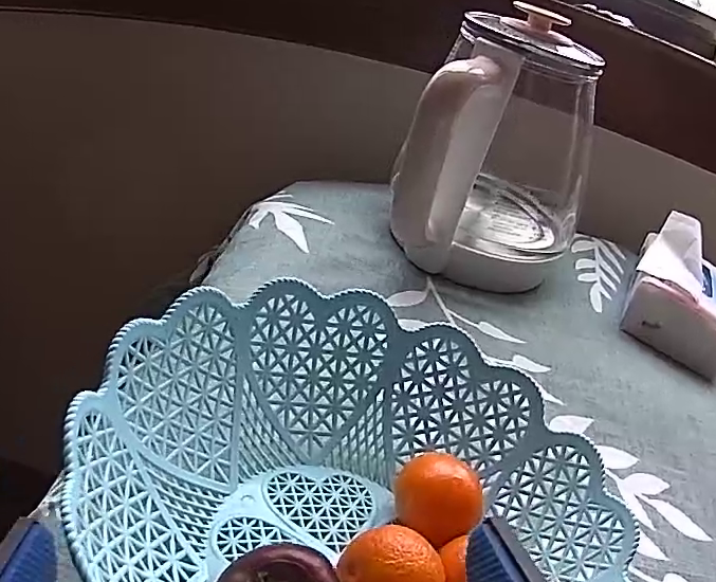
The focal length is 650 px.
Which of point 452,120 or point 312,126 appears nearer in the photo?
point 452,120

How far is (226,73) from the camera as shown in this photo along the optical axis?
26.45 inches

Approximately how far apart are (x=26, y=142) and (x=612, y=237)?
70.7 cm

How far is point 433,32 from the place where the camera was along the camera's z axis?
0.63 m

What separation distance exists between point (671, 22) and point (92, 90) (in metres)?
0.70

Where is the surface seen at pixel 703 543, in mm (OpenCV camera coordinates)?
(194, 129, 300)

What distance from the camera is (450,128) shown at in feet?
1.28

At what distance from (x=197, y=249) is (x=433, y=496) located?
1.915 ft

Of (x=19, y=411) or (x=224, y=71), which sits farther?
(x=19, y=411)

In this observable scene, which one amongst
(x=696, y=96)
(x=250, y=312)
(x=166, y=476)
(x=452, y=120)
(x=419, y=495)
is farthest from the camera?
(x=696, y=96)

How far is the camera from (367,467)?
11.03 inches

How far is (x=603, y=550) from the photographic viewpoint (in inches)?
9.27

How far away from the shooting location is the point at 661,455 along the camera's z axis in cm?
35.3

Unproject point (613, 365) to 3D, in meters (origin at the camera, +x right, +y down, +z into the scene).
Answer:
(0.177, 0.047, 0.422)

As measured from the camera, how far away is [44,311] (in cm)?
82.8

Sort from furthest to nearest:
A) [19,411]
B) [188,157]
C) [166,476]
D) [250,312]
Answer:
[19,411] > [188,157] > [250,312] > [166,476]

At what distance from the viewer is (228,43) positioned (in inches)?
25.88

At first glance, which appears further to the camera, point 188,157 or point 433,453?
point 188,157

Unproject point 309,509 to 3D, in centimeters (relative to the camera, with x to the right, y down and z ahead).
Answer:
(-1.8, 8.6, 24.8)

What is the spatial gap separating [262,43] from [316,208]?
0.25 m

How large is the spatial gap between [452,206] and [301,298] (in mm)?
200

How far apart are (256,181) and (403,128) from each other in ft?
0.57

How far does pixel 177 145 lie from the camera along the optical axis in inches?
28.04
